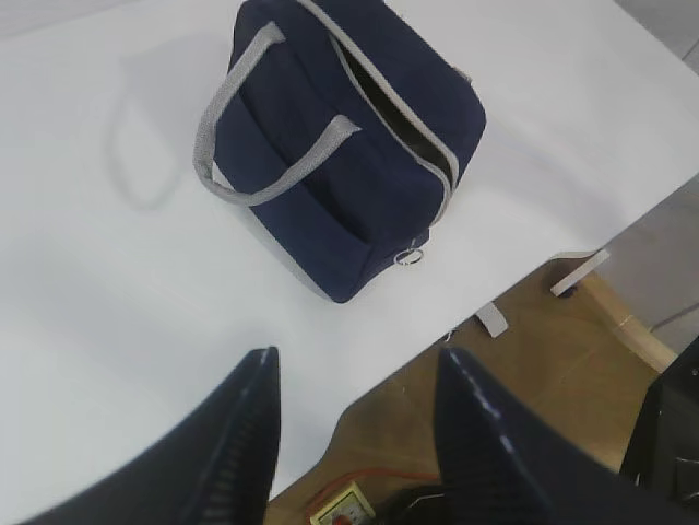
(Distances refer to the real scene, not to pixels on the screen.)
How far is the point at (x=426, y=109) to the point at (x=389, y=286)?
About 21.5 cm, straight-line.
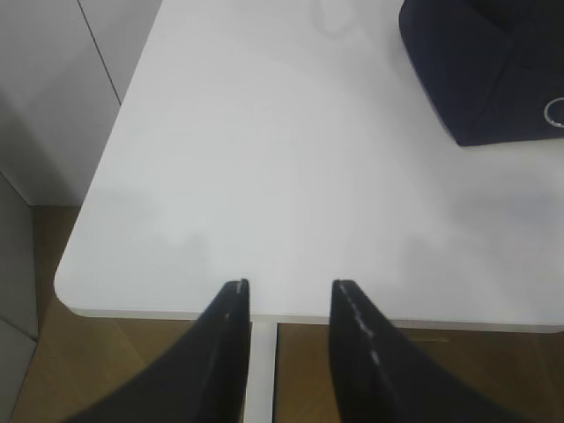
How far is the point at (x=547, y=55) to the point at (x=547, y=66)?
About 1.1 cm, straight-line.
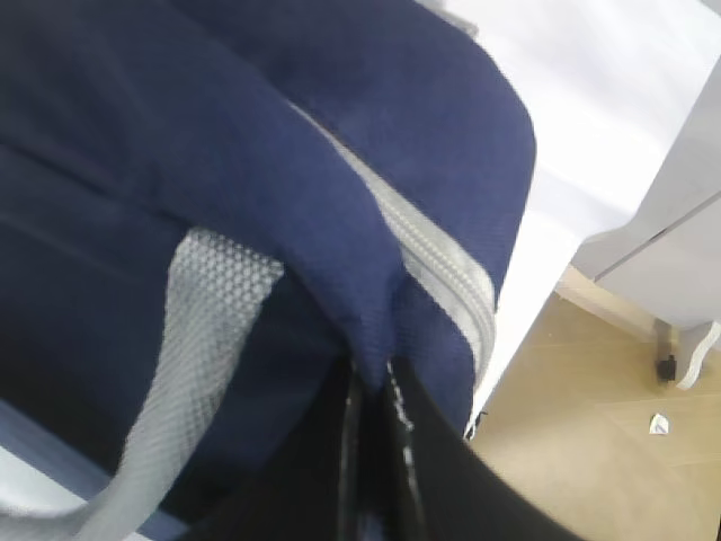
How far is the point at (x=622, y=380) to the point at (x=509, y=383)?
About 29.9 cm, straight-line.
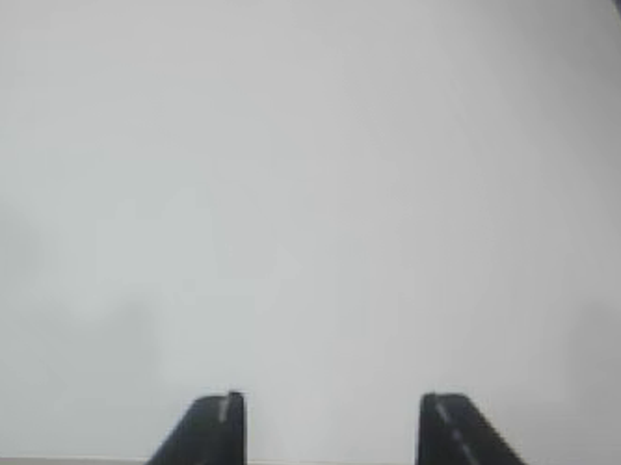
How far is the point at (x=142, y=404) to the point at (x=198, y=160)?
About 12.3 cm, straight-line.
